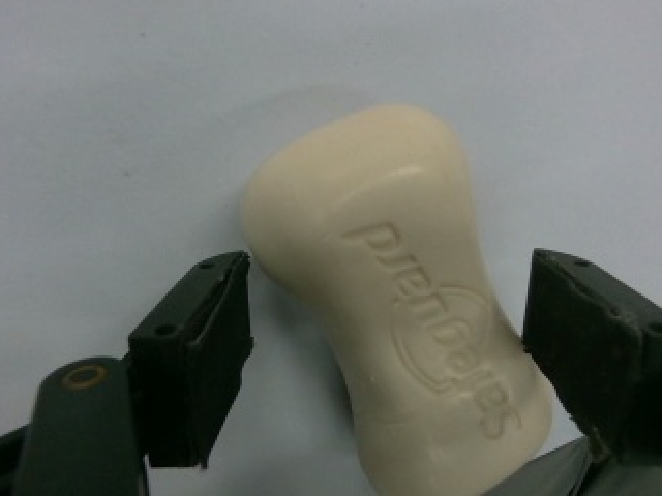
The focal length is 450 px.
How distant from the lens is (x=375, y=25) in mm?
112

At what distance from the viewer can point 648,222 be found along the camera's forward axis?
14.0 centimetres

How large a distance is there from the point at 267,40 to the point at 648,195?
0.12 metres

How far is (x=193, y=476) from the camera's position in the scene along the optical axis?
117 mm

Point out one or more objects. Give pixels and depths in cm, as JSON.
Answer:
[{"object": "soap", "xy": [400, 300], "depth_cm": 8.3}]

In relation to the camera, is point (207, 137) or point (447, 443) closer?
point (447, 443)

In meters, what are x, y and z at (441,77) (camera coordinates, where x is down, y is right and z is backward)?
(-0.045, 0.030, -0.118)

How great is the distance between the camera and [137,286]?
0.11 metres

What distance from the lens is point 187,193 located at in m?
0.11

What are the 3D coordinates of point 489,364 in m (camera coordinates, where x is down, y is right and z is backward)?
(0.023, 0.032, -0.088)

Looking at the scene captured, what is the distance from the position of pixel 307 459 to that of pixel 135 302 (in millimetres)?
63

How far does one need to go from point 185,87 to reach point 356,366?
0.242 ft

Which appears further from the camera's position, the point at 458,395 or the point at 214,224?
the point at 214,224

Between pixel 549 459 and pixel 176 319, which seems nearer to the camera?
pixel 176 319

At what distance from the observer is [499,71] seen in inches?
4.78

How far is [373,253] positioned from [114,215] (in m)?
0.06

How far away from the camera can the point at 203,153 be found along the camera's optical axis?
0.11 meters

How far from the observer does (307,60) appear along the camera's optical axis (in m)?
0.11
